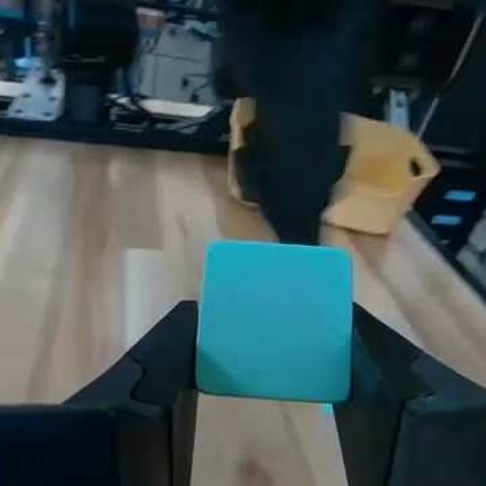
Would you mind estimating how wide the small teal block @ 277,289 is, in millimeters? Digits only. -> 30
